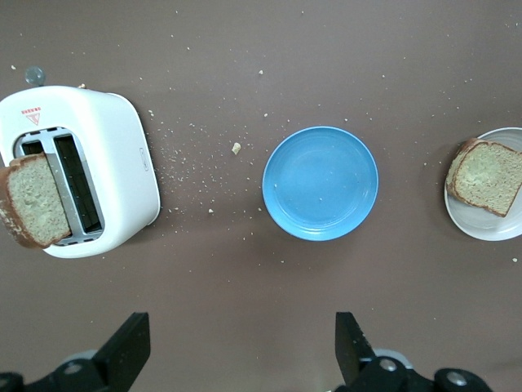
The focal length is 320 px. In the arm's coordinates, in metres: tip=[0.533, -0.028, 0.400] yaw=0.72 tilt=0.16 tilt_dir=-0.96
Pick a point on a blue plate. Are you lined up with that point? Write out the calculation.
Blue plate: at (320, 177)
Spot straight below the gripper: (261, 178)
Error right in the image ≈ 0.103 m
Error up in the image ≈ 0.000 m
Image right, in the arm's axes = (cos(yaw), sin(yaw)) = (cos(0.72), sin(0.72)) = (0.752, 0.659)
Image up, in the arm's axes = (-sin(yaw), cos(yaw)) = (-0.659, 0.752)
Move = error right * image right + error up * image up = 0.103 * (0.752, 0.659) + 0.000 * (-0.659, 0.752) = (0.077, 0.068) m
Target = tip + move = (0.533, -0.028) + (0.077, 0.068) = (0.610, 0.040) m
Length of the move = sqrt(0.077^2 + 0.068^2) = 0.103 m
Lined up (within 0.02 m)? 0.103 >= 0.02, so no
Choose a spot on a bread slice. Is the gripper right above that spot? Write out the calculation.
Bread slice: at (33, 216)
Spot straight below the gripper: (261, 178)
Error right in the image ≈ -0.258 m
Error up in the image ≈ -0.003 m
Image right, in the arm's axes = (cos(yaw), sin(yaw)) = (cos(0.72), sin(0.72)) = (0.752, 0.659)
Image up, in the arm's axes = (-sin(yaw), cos(yaw)) = (-0.659, 0.752)
Move = error right * image right + error up * image up = -0.258 * (0.752, 0.659) + (-0.003) * (-0.659, 0.752) = (-0.192, -0.172) m
Target = tip + move = (0.533, -0.028) + (-0.192, -0.172) = (0.341, -0.200) m
Length of the move = sqrt((-0.192)^2 + (-0.172)^2) = 0.258 m
Lined up (within 0.02 m)? 0.258 >= 0.02, so no
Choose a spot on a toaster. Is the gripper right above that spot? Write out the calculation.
Toaster: at (87, 131)
Spot straight below the gripper: (261, 178)
Error right in the image ≈ -0.209 m
Error up in the image ≈ 0.090 m
Image right, in the arm's axes = (cos(yaw), sin(yaw)) = (cos(0.72), sin(0.72)) = (0.752, 0.659)
Image up, in the arm's axes = (-sin(yaw), cos(yaw)) = (-0.659, 0.752)
Move = error right * image right + error up * image up = -0.209 * (0.752, 0.659) + 0.090 * (-0.659, 0.752) = (-0.216, -0.070) m
Target = tip + move = (0.533, -0.028) + (-0.216, -0.070) = (0.317, -0.098) m
Length of the move = sqrt((-0.216)^2 + (-0.070)^2) = 0.227 m
Lined up (within 0.02 m)? 0.227 >= 0.02, so no
